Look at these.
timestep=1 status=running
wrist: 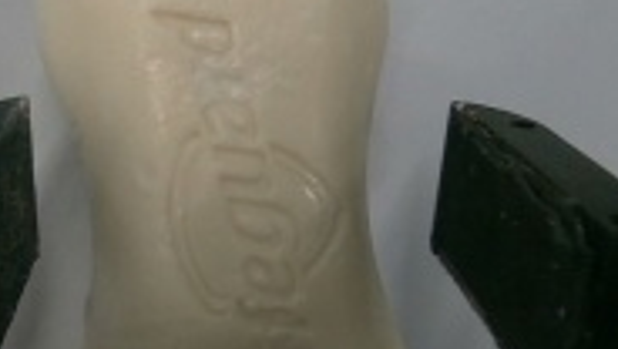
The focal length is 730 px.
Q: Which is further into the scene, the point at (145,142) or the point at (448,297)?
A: The point at (448,297) sits farther back.
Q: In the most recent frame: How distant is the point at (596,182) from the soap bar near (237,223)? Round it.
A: That's roughly 4 centimeters.
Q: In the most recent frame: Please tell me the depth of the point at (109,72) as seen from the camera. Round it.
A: About 9 centimeters.
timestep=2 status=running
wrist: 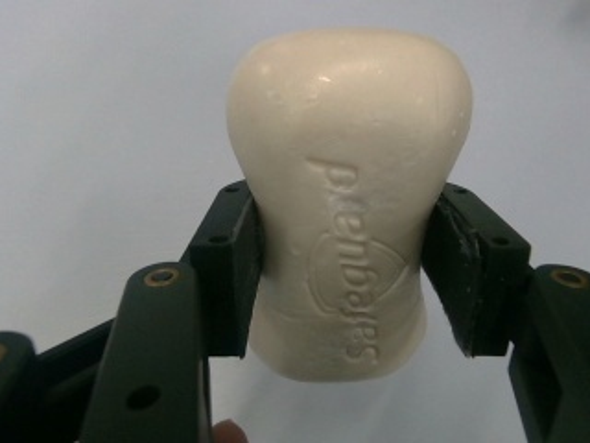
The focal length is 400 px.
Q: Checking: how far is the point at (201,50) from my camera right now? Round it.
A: Roughly 19 centimeters from the viewpoint.
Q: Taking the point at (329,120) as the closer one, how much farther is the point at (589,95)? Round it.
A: Around 12 centimeters, I think.
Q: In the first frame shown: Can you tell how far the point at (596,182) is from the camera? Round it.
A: Depth: 9 centimeters.
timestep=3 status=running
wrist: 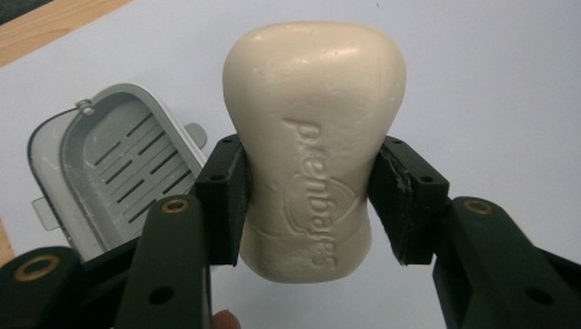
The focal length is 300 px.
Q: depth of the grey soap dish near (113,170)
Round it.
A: Its depth is about 20 centimeters.
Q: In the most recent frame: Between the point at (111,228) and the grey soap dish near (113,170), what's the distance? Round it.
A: Approximately 4 centimeters.
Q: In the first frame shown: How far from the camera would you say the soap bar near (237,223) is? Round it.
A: I'd estimate 9 centimeters.
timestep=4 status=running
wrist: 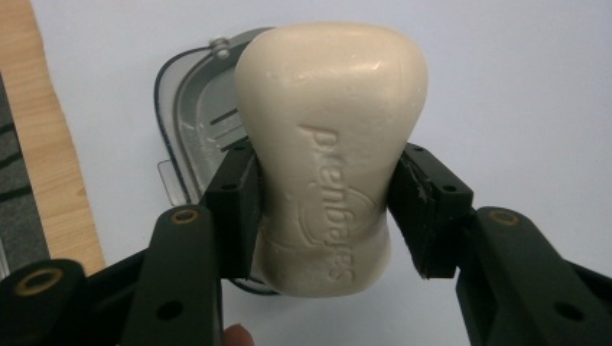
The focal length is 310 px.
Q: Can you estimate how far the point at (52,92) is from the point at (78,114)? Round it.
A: Estimated: 2 centimeters.
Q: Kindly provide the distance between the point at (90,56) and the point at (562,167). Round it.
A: Approximately 31 centimeters.
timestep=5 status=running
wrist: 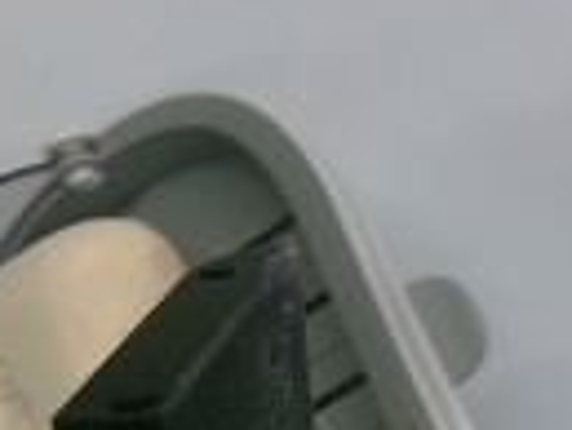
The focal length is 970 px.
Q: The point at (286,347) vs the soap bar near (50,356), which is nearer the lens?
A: The point at (286,347), by the look of it.
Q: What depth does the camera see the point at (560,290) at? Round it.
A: The depth is 21 centimeters.
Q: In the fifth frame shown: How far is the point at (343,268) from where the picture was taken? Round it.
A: It's 18 centimeters away.
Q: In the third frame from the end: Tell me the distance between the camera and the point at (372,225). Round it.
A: Maybe 22 centimeters.
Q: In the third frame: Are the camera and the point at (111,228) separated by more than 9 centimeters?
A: yes
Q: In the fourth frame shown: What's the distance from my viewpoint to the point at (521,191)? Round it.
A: Its depth is about 20 centimeters.
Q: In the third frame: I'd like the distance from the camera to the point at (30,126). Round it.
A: Approximately 23 centimeters.
